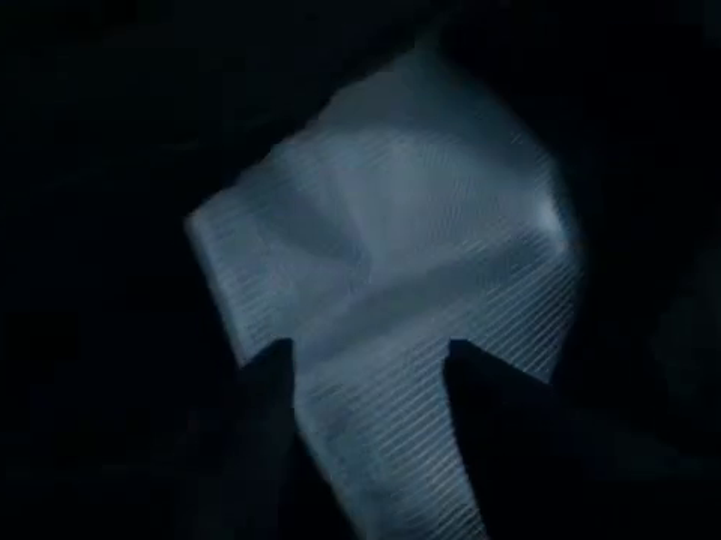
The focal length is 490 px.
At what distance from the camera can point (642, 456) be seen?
0.198 ft

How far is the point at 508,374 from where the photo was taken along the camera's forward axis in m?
0.09

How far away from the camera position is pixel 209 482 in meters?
0.05

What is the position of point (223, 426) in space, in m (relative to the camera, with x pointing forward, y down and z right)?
(0.064, 0.021, -0.018)

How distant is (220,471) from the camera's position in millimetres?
53

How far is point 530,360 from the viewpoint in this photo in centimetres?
18.6

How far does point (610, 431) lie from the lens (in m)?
0.07

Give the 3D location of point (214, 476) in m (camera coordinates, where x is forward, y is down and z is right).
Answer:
(0.051, 0.022, -0.016)

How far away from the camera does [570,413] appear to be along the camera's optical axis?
73mm

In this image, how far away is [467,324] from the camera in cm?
17.9

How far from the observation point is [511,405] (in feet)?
0.25

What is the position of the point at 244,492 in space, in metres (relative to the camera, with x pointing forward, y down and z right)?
(0.061, 0.028, -0.015)
